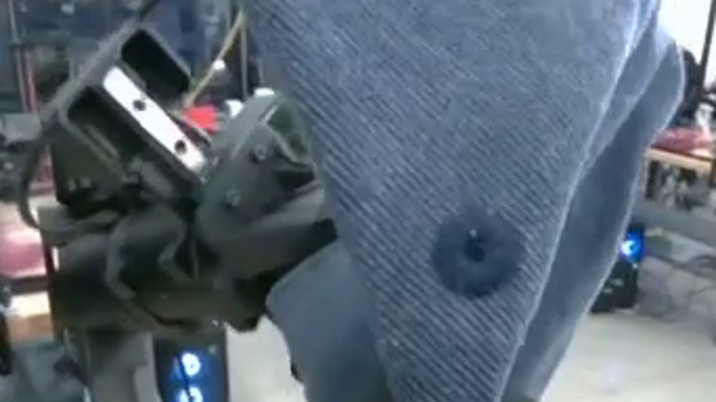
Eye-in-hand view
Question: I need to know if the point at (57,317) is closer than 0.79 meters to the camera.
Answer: yes

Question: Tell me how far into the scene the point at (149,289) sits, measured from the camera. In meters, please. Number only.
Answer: 0.284

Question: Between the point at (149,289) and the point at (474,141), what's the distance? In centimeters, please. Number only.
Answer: 23.2

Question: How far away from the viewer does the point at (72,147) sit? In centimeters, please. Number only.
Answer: 24.7

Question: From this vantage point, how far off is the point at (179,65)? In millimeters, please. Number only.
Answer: 260

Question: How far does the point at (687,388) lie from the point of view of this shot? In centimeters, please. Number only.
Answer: 267.4

